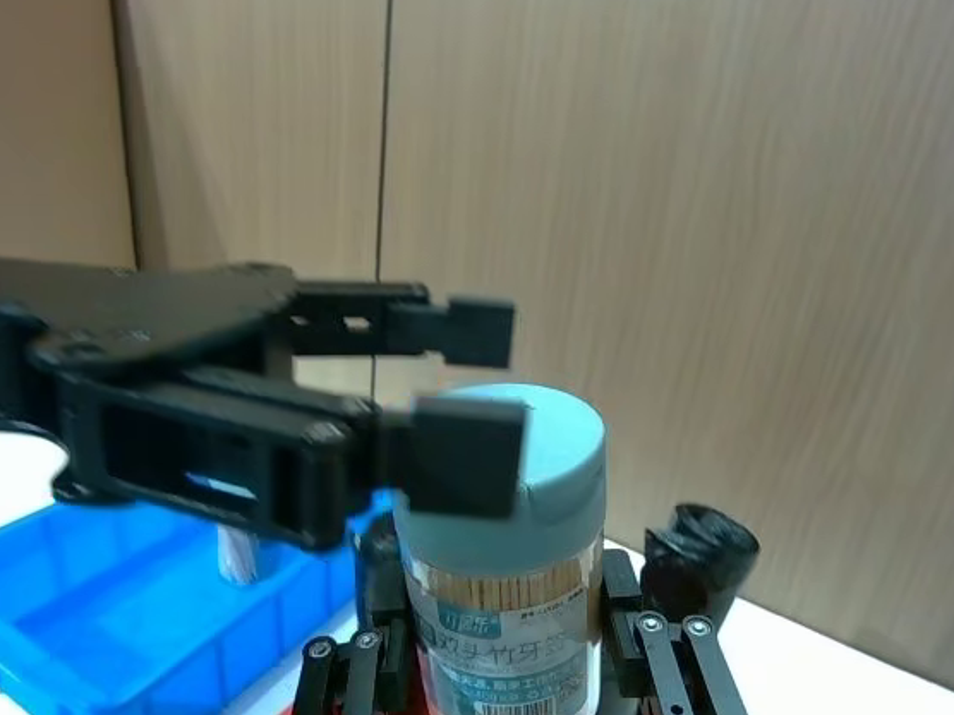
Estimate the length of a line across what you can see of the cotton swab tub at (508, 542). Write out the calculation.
Real size ≈ 4.0 cm
Opposite edges: (402, 555), (601, 555)
Apparent size = 601 - 402 = 199 px
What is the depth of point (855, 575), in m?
0.499
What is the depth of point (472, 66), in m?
0.556
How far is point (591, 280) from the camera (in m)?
0.551
